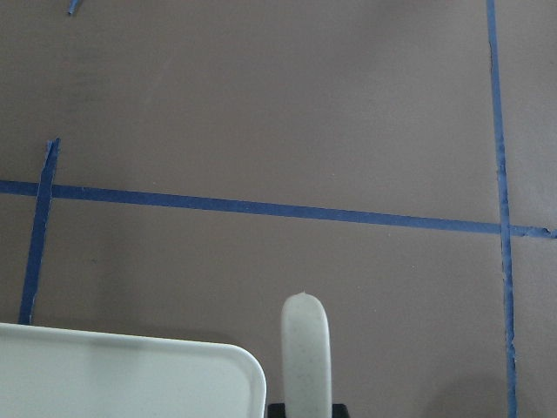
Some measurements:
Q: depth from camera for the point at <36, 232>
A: I'd say 0.300 m.
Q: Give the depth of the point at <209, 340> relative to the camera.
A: 0.313 m.
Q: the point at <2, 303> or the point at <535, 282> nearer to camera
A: The closer one is the point at <2, 303>.
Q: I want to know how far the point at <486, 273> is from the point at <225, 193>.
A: They're about 0.250 m apart.
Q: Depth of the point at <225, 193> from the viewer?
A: It's about 0.334 m away.
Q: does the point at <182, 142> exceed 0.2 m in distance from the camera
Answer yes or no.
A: Yes
